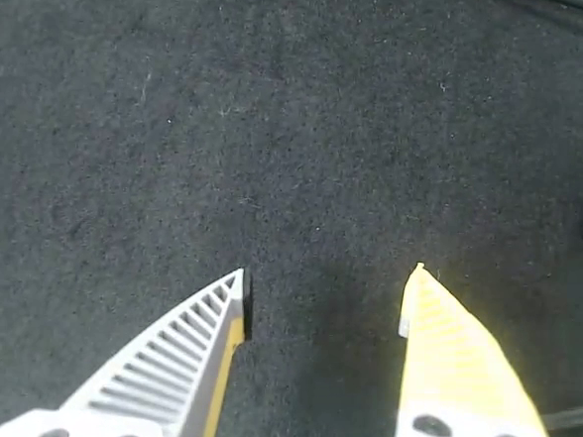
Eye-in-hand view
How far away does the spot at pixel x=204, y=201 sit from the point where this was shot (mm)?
169 millimetres.
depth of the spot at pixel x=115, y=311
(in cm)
The depth is 16 centimetres.
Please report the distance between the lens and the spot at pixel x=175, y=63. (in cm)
I'd estimate 18 centimetres.
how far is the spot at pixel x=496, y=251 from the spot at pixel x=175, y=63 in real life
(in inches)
Close to 6 inches.
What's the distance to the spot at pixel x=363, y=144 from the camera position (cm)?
Around 17 centimetres.
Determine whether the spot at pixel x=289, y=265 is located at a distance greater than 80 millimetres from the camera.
yep
